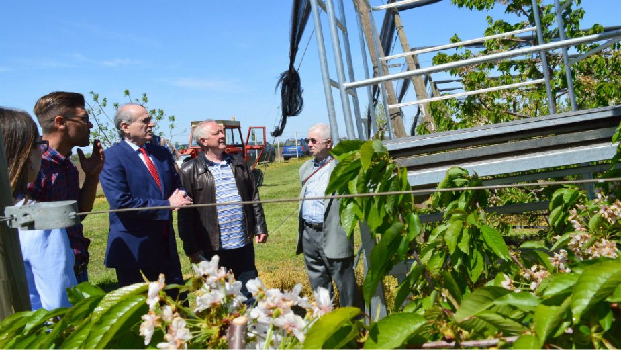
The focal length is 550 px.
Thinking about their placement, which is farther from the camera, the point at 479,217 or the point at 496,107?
the point at 496,107

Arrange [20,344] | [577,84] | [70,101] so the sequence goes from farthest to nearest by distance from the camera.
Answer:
1. [577,84]
2. [70,101]
3. [20,344]

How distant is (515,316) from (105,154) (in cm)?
317

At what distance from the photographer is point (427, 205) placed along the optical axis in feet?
19.0

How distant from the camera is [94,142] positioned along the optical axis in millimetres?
3375

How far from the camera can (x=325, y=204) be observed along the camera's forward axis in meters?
4.35

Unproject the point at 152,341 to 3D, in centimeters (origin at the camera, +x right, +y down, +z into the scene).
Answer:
(-33, 34, 114)

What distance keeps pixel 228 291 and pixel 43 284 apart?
54.3 inches

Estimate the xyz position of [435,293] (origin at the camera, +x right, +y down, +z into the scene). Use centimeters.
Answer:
(32, 30, 142)

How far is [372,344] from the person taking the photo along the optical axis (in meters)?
0.98

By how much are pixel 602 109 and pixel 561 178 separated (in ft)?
8.52

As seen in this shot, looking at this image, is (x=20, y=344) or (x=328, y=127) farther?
(x=328, y=127)

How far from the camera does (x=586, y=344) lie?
98 centimetres

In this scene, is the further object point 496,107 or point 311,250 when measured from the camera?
point 496,107

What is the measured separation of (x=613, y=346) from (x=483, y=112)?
591 cm

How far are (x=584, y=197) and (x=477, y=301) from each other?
1.68m

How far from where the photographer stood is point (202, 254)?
4605 mm

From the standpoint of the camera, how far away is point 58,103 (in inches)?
126

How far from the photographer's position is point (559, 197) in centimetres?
248

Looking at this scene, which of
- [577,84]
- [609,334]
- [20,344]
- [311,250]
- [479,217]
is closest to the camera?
[609,334]

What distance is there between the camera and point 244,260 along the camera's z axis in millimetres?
4656

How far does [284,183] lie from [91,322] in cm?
2073

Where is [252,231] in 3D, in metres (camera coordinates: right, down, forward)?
(-0.49, 0.48, 4.68)
